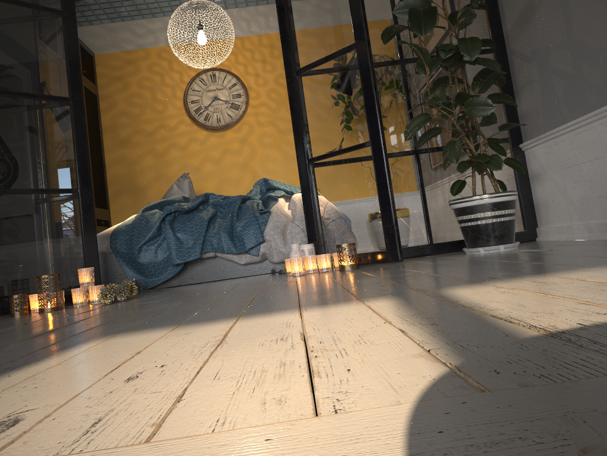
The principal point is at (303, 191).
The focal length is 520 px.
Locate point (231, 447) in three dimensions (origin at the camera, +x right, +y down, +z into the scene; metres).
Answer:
(-0.06, 0.21, 0.43)

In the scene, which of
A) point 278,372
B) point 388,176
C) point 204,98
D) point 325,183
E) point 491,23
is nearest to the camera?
point 278,372

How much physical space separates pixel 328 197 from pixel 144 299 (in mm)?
1157

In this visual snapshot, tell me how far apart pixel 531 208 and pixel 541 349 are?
2820 millimetres

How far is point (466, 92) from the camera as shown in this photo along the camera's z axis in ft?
8.79

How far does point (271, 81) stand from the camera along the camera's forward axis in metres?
6.00

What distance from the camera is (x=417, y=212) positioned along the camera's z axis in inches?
126

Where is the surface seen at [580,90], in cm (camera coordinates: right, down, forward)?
(136, -50, 258)

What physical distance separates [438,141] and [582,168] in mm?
855

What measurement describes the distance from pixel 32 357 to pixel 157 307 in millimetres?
907

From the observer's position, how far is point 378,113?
2800mm

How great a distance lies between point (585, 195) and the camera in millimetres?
2651

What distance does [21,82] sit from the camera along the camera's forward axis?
117 inches

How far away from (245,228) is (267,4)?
11.6 feet

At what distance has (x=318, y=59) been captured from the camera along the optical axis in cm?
311

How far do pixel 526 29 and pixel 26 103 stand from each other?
2.89 meters

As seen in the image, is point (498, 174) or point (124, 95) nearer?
point (498, 174)

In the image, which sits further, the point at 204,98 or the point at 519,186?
the point at 204,98

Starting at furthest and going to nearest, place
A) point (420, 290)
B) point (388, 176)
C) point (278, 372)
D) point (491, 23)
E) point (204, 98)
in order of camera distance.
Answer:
1. point (204, 98)
2. point (491, 23)
3. point (388, 176)
4. point (420, 290)
5. point (278, 372)

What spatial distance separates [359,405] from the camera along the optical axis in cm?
50

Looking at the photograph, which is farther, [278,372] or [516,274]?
[516,274]

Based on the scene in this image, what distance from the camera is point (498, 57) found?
10.8ft

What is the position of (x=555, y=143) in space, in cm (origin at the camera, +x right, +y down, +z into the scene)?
(138, -26, 287)
